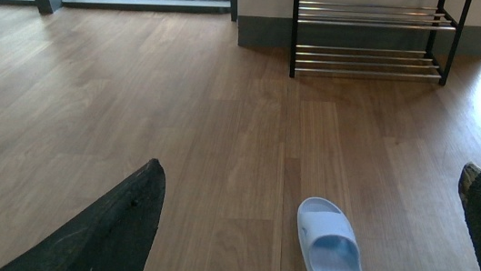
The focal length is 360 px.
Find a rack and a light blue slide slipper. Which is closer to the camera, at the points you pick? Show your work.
Rack: at (329, 61), depth: about 126.8 cm
Light blue slide slipper: at (329, 249), depth: about 60.1 cm
Depths: 60.1 < 126.8
Closer: light blue slide slipper
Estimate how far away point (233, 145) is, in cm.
87.0
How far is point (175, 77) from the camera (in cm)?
115.6
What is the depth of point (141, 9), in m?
1.705
